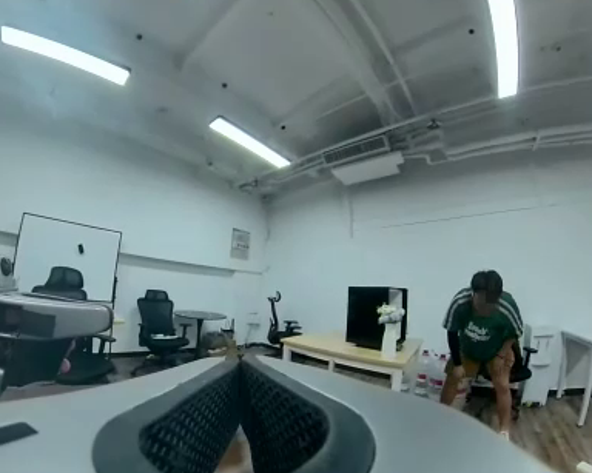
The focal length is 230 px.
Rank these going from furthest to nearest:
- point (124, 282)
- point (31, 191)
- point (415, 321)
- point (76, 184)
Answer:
point (415, 321)
point (124, 282)
point (76, 184)
point (31, 191)

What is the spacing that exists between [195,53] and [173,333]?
3390mm

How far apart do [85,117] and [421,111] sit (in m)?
4.549

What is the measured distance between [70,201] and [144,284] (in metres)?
1.495

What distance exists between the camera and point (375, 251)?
3.466 meters

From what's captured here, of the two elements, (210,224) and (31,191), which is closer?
(31,191)

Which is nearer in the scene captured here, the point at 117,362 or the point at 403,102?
the point at 117,362

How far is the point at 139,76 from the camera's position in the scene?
75.07 inches

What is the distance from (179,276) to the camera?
320.3 cm

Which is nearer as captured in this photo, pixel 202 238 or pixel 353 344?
pixel 353 344

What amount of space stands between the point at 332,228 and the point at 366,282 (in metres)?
1.057

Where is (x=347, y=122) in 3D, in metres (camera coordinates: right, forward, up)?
(0.799, 3.281, 1.658)

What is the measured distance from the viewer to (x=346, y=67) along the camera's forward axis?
2.214m

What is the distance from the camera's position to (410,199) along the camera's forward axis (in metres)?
3.301

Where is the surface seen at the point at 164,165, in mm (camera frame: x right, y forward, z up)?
(-1963, 3076, 1114)

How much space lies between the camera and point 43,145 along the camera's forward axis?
1675 mm

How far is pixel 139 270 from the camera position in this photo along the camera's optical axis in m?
2.703

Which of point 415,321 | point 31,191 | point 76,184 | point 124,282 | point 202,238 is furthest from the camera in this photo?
point 202,238

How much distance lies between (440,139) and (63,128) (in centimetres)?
472.1

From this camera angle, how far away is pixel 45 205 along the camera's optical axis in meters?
1.707

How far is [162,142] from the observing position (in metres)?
2.835

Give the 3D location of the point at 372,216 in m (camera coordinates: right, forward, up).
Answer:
(1.177, 3.602, 0.307)

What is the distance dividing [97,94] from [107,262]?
215.5cm
